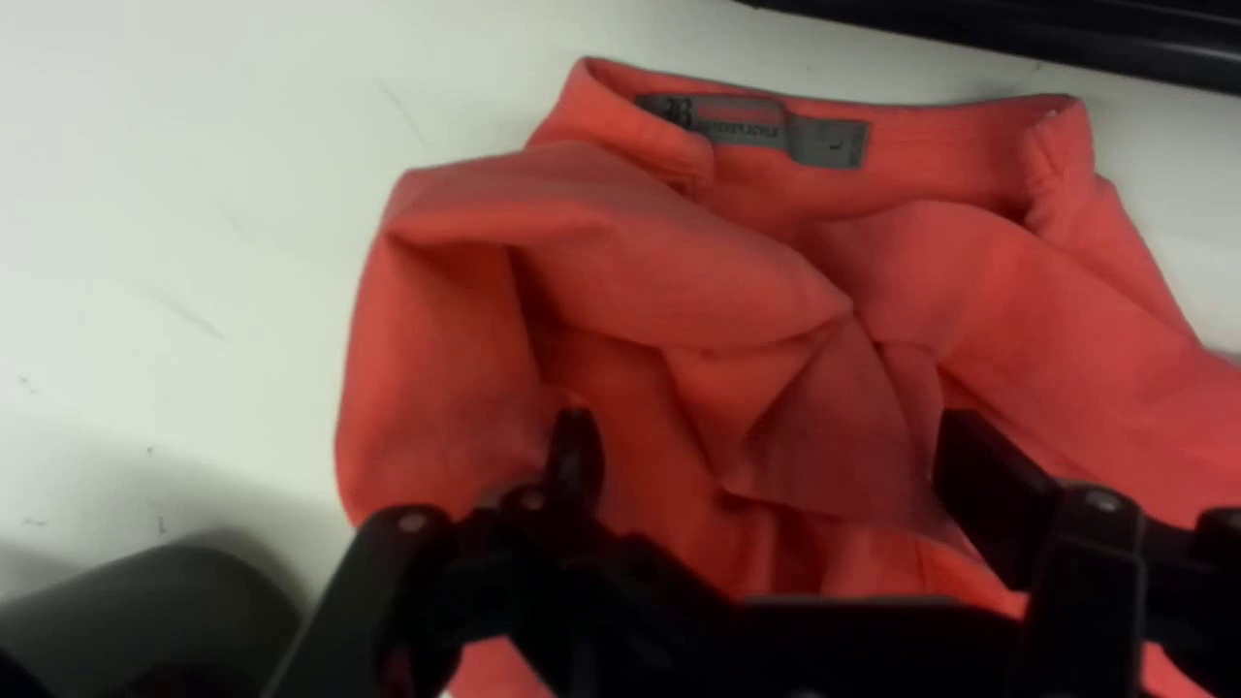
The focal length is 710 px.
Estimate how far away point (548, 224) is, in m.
0.145
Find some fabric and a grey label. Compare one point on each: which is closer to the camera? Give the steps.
Fabric: pixel (769, 303), depth ≈ 15.5 cm
Grey label: pixel (734, 119), depth ≈ 19.8 cm
Compare the depths: 15.5 < 19.8
Closer: fabric
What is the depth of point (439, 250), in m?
0.151
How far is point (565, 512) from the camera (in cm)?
11.5
